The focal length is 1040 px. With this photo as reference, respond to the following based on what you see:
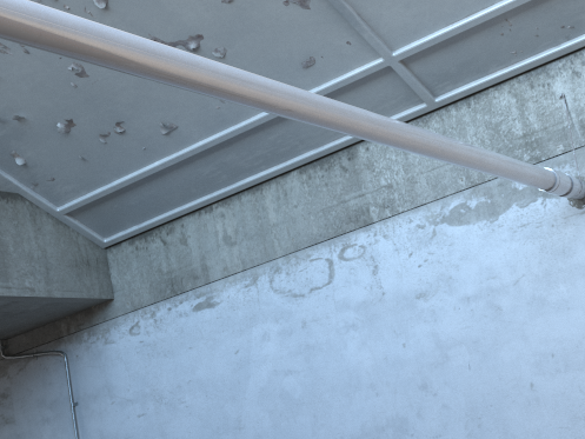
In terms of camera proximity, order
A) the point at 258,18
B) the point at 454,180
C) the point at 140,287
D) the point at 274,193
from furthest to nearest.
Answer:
the point at 140,287
the point at 274,193
the point at 454,180
the point at 258,18

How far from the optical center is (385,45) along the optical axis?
525 centimetres

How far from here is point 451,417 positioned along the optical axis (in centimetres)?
543

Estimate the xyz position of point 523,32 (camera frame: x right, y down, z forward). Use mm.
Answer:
(1132, -919, 5145)

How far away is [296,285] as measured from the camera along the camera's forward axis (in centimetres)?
605

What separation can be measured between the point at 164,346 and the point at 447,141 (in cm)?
324

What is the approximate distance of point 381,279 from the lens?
5.73m

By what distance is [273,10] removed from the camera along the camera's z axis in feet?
16.7

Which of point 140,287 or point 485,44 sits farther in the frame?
point 140,287

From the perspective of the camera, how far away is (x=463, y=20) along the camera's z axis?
508cm

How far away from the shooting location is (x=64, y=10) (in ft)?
17.0

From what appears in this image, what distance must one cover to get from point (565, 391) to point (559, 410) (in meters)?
0.10

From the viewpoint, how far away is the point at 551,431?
513 centimetres

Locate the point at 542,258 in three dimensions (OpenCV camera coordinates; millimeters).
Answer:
(1240, 193, 5222)

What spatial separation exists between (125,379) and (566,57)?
3.42 meters

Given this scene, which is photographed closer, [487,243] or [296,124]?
[487,243]

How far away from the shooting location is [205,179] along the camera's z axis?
6.27 meters

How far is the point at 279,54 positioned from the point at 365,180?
922 millimetres

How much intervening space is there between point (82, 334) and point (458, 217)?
2835mm

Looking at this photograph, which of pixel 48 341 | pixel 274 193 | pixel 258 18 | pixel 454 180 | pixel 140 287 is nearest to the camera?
pixel 258 18

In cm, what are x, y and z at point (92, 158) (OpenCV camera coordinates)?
(-119, -36, 616)

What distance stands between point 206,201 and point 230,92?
12.0 feet

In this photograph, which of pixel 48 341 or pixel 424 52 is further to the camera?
pixel 48 341
